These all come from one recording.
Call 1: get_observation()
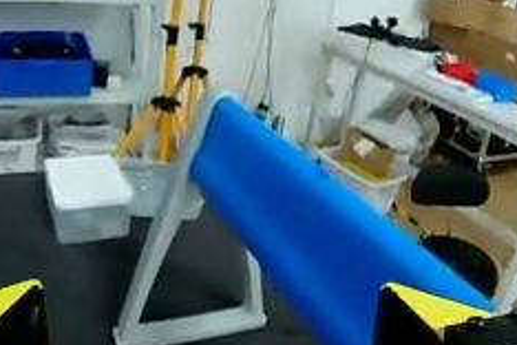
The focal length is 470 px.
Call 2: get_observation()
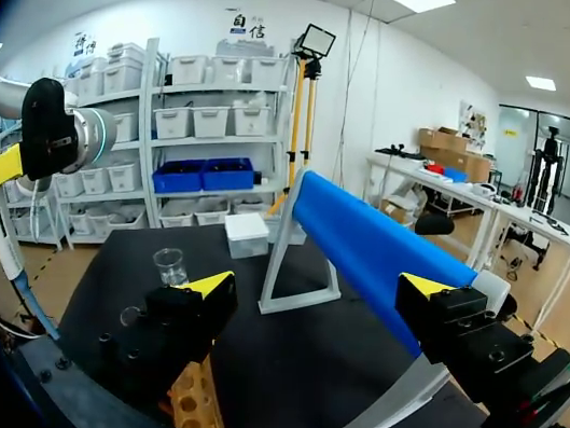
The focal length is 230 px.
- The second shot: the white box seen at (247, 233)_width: 107 mm
